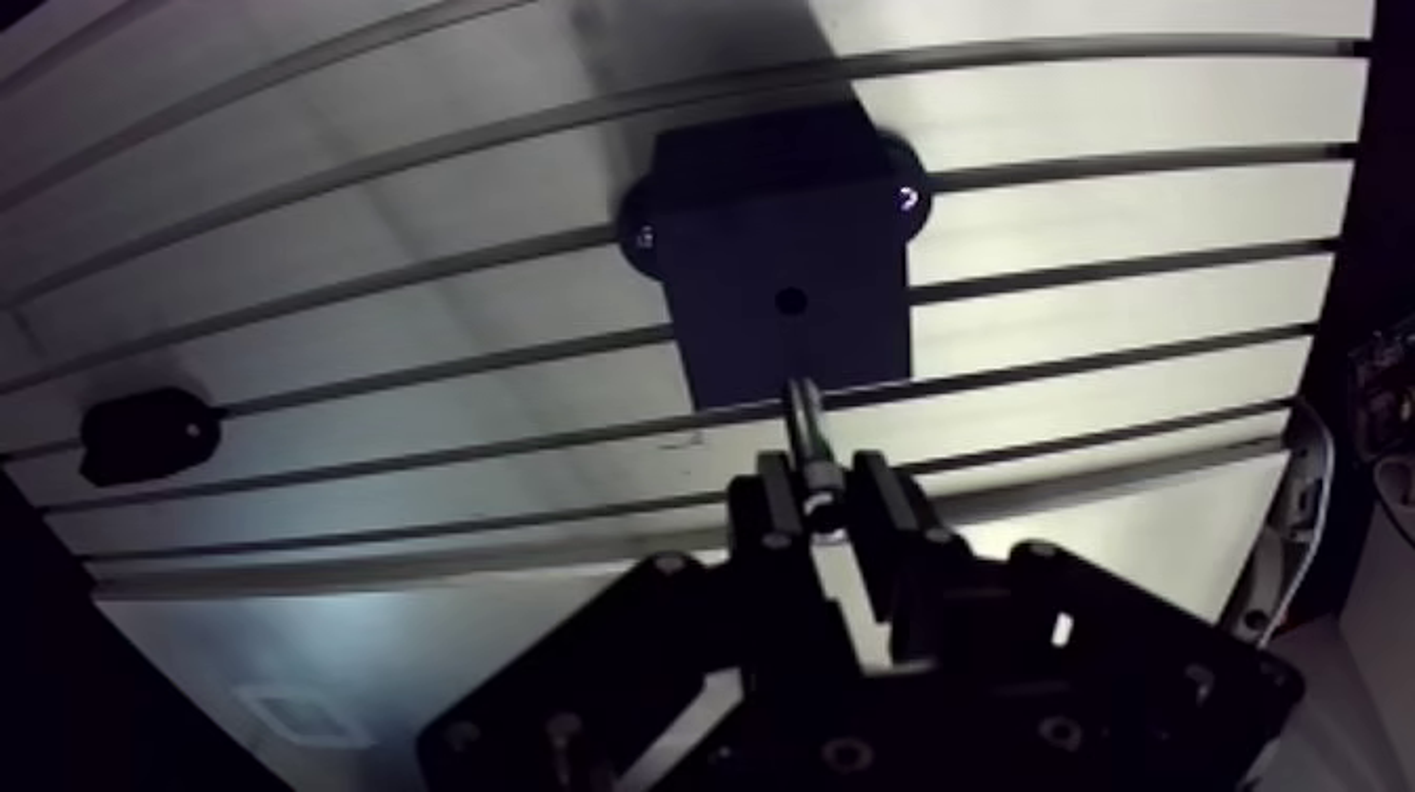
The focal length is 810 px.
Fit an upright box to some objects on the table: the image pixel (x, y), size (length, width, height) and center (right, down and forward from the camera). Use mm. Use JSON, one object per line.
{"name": "black plastic part", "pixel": [775, 243], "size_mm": [96, 74, 72], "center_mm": [17, -52, 270]}

